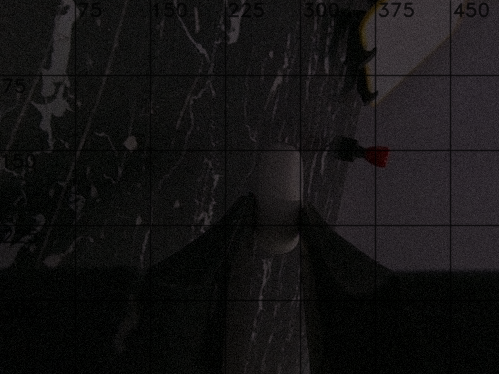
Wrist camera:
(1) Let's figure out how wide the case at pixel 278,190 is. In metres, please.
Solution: Approximately 0.019 metres
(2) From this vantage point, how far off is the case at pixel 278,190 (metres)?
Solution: Approximately 0.138 metres
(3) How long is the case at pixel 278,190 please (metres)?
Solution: Approximately 0.044 metres
